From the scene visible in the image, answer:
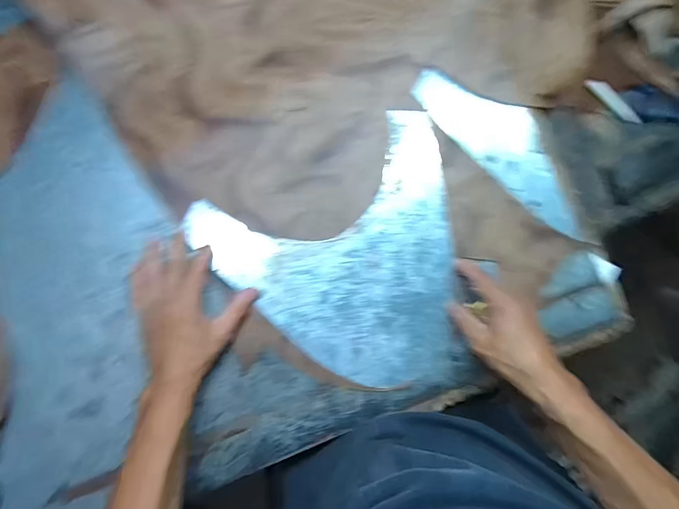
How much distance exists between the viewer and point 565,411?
1.127 ft

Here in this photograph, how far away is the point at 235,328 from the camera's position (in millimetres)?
427

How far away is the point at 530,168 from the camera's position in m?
0.484

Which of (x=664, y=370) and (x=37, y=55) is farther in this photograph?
(x=664, y=370)

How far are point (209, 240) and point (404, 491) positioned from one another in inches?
12.38

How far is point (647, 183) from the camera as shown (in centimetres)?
51.3

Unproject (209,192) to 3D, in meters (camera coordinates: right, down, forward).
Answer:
(-0.147, -0.070, 0.443)

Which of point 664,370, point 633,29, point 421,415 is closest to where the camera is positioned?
point 421,415

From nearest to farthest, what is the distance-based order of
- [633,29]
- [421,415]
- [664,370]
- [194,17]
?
[421,415]
[194,17]
[633,29]
[664,370]

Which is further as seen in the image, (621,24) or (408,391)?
(621,24)

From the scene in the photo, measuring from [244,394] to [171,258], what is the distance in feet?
0.561

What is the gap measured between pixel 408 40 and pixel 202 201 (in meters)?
0.319

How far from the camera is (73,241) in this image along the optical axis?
16.75 inches

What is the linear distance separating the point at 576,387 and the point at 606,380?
138.2 centimetres

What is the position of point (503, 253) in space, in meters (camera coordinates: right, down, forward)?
(0.196, -0.001, 0.463)

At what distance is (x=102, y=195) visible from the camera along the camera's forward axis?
43.2cm

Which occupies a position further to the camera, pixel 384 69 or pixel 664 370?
pixel 664 370

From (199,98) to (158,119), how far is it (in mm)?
52

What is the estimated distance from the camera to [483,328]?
0.403 meters

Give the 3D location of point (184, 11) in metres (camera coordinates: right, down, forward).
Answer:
(-0.178, -0.280, 0.450)

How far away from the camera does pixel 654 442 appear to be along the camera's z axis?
135.4 cm

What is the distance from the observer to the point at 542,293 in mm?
460

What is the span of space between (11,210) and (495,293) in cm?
51.7
